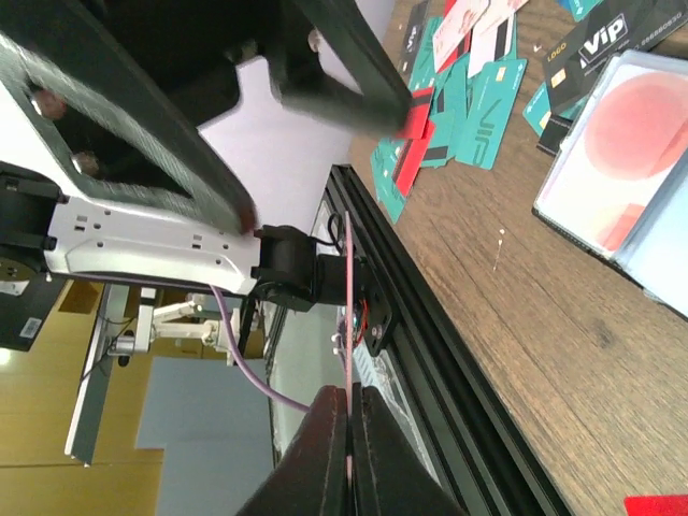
**Question:** I need the actual distance from the point at <224, 491> to the point at <241, 460>, not the on-screen one. Use centimeters.
**Answer:** About 25.0 cm

**Question:** Find the distance between the point at <608, 374> and the point at <593, 413>. Use centimeters.
**Answer:** About 2.4 cm

**Question:** Distance of the point at <642, 300> relative to the point at <563, 246> in centimeters?
**Answer:** About 6.0 cm

**Question:** Distance of the point at <608, 374> from the lens in centimeters?
**Answer:** About 22.2 cm

**Question:** For the point at <642, 300> and the point at <563, 246>, which is farther from the camera?
**Answer:** The point at <563, 246>

**Question:** Say the depth of the point at <593, 413>. Use centimeters.
**Answer:** About 22.7 cm

